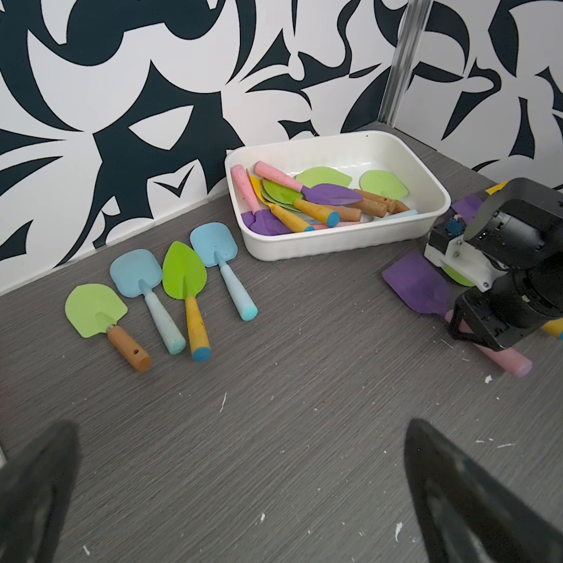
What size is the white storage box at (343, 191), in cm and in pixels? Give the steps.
True size ≈ 35.4 cm
Edges: (233, 206), (436, 179)
Size in pixels = √((436 - 233)² + (206 - 179)²) = 205 px
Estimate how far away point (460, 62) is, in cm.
71.4
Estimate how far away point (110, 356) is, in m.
0.46
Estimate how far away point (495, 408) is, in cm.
40.5
